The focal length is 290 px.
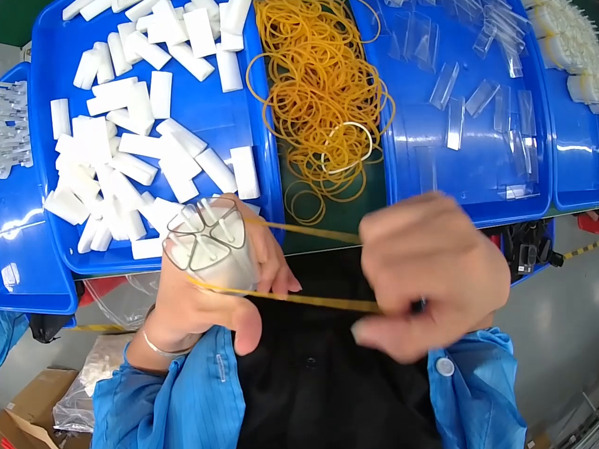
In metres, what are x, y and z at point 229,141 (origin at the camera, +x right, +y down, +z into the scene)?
(-0.060, -0.076, 0.246)

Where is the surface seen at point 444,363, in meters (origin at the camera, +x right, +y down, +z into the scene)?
(0.139, 0.119, 0.217)

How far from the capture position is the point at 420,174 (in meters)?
0.27

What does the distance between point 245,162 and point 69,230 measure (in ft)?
0.68

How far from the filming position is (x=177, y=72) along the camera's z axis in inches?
8.77

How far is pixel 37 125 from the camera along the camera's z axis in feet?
0.64

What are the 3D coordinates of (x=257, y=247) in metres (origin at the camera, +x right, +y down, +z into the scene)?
(-0.024, 0.013, 0.164)

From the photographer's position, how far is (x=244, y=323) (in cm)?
13.0

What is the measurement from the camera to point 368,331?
12.7 centimetres

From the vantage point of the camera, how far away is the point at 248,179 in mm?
240

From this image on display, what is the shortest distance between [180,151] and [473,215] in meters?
0.30

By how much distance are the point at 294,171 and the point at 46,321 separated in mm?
795

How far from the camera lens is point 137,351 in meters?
0.26

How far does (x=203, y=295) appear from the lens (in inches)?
6.00

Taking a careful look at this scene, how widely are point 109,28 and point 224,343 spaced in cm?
33.2

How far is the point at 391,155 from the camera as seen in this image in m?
0.24
